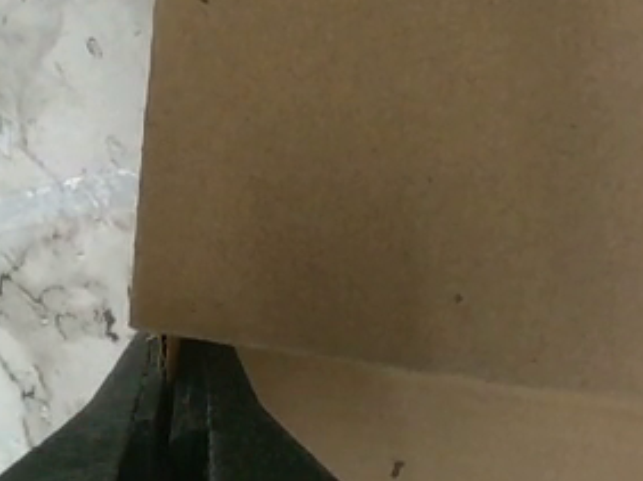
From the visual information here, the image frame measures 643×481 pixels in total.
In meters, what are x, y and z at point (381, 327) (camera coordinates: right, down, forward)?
(0.007, 0.010, 0.108)

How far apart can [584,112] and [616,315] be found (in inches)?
0.93

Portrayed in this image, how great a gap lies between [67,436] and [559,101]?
2.56 inches

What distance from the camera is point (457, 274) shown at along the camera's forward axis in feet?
0.347

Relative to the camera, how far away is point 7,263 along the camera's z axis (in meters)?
0.169

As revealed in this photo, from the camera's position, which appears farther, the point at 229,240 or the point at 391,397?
the point at 391,397

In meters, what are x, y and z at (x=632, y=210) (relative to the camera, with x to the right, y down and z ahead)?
(0.034, -0.003, 0.104)

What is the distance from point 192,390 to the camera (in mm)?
112

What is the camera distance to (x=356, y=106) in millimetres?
102

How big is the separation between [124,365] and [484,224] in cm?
5.2

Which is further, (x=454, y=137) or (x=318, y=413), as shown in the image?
(x=318, y=413)

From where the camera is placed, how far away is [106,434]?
0.313 feet

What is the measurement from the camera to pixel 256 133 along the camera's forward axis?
10.3 cm

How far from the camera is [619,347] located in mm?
108

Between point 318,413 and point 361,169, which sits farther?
point 318,413

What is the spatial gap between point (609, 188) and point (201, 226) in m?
0.046

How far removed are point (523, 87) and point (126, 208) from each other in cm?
8.8

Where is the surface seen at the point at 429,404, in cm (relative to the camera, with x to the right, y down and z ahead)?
(1.8, 2.8, 15.8)

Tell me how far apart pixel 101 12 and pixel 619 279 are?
9.7 cm

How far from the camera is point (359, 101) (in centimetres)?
10.2

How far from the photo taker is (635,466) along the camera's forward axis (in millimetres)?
163
